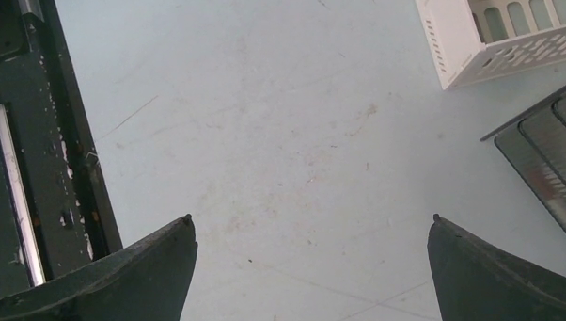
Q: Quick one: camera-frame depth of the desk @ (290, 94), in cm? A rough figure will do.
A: Approximately 40 cm.
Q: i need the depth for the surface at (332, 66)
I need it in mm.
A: 403 mm, roughly.
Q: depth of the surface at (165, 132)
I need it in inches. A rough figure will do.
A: Maybe 16 in.
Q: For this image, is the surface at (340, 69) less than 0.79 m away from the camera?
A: Yes
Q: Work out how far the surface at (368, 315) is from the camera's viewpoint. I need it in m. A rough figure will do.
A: The depth is 0.36 m.
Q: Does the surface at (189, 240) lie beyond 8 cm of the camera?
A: Yes
